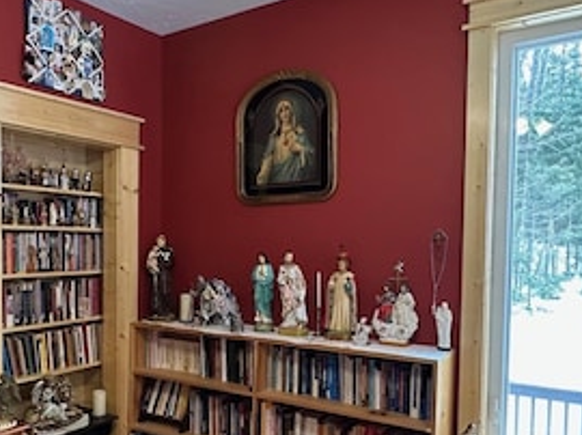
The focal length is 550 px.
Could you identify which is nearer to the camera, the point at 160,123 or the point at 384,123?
the point at 384,123

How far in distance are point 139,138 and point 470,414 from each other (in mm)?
2166

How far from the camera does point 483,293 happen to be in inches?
95.4

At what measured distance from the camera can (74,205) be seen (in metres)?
2.87

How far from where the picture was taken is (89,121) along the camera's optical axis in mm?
2718

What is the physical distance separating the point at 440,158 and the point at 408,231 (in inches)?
13.4

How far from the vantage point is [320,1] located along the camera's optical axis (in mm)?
2855

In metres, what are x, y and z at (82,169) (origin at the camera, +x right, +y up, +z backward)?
(-1.19, 0.27, -2.95)

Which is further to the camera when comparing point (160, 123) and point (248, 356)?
point (160, 123)

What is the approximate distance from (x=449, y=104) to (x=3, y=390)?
7.47 feet

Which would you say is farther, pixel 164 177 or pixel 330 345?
pixel 164 177

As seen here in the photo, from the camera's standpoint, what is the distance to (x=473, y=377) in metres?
2.39

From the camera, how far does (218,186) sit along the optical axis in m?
3.07

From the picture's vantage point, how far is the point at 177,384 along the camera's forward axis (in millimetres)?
2868

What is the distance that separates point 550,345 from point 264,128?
5.41 ft

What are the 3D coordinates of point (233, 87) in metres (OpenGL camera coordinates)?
(-0.35, 0.70, -3.07)

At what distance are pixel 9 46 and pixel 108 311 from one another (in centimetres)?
145

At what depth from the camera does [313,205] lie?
2.83m

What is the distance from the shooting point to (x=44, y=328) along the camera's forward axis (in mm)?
2574

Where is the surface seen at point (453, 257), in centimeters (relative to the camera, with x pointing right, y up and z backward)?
(66, -19, -250)

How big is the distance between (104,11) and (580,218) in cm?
242
